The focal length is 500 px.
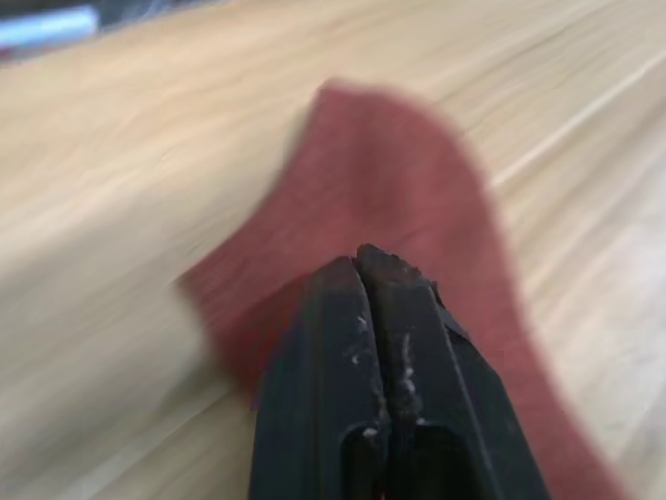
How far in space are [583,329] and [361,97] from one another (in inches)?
3.67

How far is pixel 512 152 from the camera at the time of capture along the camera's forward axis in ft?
0.534

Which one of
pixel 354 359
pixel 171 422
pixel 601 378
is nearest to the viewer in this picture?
pixel 354 359

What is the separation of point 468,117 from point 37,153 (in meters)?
0.126

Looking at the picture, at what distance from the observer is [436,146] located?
14.3 cm

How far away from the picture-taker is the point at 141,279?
106 mm

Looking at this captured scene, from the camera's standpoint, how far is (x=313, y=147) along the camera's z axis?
0.432ft

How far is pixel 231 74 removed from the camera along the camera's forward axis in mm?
135

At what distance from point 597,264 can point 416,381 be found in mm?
119

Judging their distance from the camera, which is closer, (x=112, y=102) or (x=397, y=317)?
(x=397, y=317)

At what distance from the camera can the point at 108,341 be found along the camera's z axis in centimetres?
9.9

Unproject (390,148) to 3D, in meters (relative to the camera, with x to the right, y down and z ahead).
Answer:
(0.015, -0.027, 0.129)

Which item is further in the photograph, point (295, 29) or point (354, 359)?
point (295, 29)

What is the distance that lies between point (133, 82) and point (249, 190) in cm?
4.2

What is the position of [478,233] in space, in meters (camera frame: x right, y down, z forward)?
(0.038, -0.005, 0.133)

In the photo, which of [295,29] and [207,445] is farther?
[295,29]

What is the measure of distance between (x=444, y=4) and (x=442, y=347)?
0.161 metres

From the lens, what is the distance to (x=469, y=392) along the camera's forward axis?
0.063 meters

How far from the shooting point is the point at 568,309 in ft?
0.471

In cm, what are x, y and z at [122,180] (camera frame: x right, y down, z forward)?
(-5.0, -1.7, 11.4)

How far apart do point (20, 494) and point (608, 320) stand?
15.1 cm

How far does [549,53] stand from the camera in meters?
0.194

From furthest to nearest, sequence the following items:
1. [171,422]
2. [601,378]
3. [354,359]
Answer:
1. [601,378]
2. [171,422]
3. [354,359]
